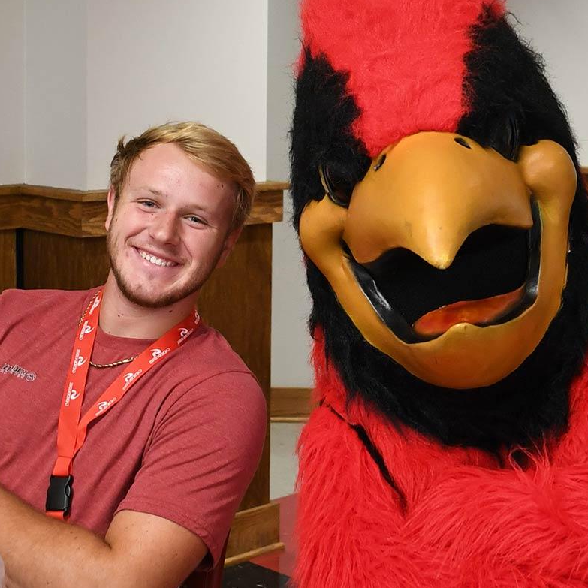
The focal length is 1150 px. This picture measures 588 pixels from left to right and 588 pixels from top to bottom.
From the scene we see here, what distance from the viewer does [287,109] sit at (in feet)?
14.2

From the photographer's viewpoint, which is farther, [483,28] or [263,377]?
[263,377]

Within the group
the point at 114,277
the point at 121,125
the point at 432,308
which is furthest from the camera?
the point at 121,125

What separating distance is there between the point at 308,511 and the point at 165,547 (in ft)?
0.57

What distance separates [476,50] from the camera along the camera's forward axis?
136cm

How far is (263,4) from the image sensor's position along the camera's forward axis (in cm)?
298

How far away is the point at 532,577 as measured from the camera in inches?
49.5

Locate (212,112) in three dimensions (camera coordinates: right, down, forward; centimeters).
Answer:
(-21, -46, 290)

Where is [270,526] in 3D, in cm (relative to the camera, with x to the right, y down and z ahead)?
(-6, 63, 318)

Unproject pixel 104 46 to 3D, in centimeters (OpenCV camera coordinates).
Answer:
(-44, -58, 266)

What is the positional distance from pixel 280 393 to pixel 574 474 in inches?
126

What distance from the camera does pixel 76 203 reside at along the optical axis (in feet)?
8.85

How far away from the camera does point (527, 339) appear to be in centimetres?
132

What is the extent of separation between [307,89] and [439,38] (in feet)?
0.60

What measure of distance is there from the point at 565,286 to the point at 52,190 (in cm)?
166

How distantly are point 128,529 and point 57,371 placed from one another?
0.98 feet

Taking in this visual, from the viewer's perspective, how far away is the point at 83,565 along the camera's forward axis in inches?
52.4

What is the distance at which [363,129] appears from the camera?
1.36m

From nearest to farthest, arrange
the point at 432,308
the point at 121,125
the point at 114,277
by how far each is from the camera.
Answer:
the point at 432,308
the point at 114,277
the point at 121,125

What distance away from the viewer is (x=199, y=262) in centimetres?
158

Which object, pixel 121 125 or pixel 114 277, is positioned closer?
pixel 114 277

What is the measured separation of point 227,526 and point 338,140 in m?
0.50

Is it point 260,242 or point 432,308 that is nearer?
point 432,308
